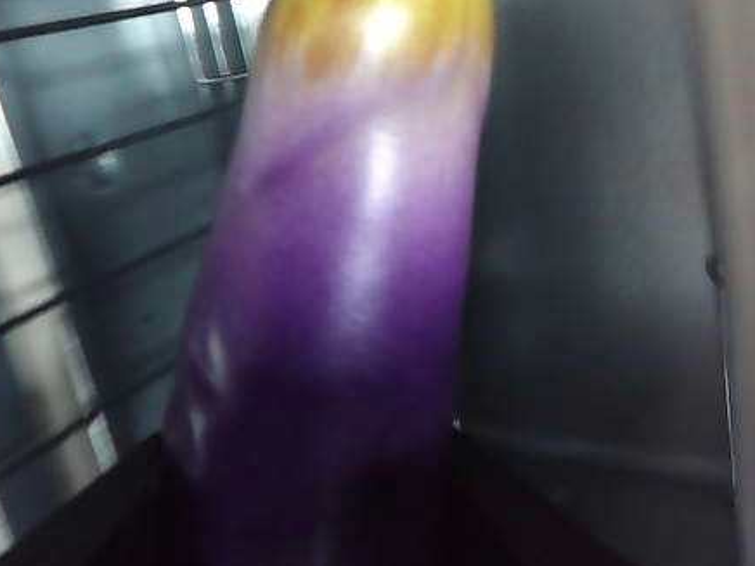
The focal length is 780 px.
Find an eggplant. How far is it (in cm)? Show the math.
Location: (329, 378)
Edges: (204, 261), (465, 280)
Size in pixels = √((465 − 204)² + (280 − 261)²) = 262 px
True size ≈ 3.5 cm
Depth = focal length × true size ÷ size in pixels = 780 × 3.5 ÷ 262 = 10.4 cm
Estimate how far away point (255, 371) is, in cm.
10.0
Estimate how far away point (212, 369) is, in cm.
10.3
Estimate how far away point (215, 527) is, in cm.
10.0
